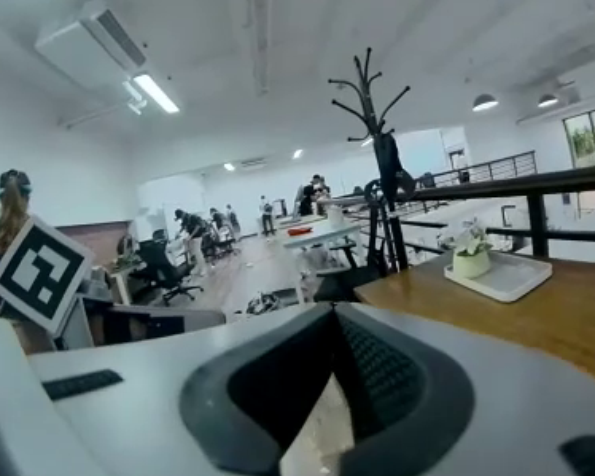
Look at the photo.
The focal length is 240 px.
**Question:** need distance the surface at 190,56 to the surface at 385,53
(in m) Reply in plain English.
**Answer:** About 3.31 m.

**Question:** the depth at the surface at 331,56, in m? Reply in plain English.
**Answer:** 3.33 m from the camera.

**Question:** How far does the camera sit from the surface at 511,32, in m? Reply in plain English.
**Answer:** I'd say 2.31 m.

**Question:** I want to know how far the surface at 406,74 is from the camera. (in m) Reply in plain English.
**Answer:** I'd say 3.73 m.

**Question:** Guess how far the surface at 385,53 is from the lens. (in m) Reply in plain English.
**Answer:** 3.33 m, roughly.

